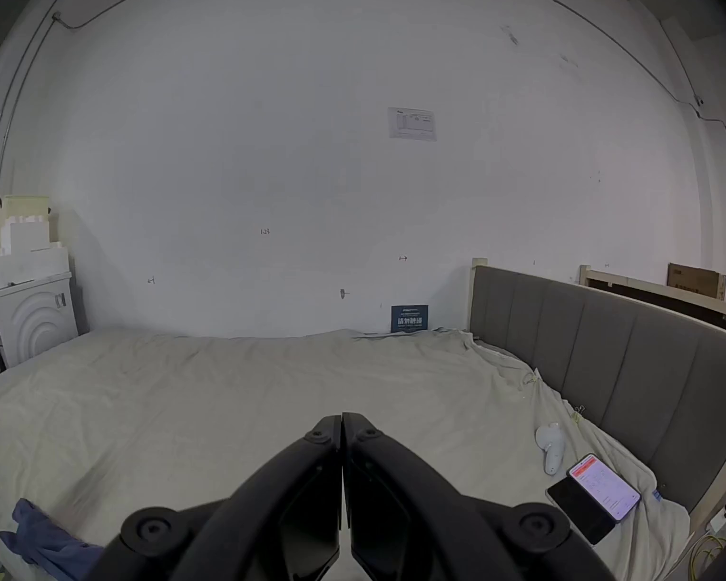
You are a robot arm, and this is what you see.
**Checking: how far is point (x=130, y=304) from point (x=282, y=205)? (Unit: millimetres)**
~1008 millimetres

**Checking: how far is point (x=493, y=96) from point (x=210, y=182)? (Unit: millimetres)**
~1510 millimetres

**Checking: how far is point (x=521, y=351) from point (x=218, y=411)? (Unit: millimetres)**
~895 millimetres

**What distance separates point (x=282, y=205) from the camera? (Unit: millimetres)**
~1122 millimetres

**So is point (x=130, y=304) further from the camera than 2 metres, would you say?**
no

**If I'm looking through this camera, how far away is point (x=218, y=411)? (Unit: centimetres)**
~56 centimetres

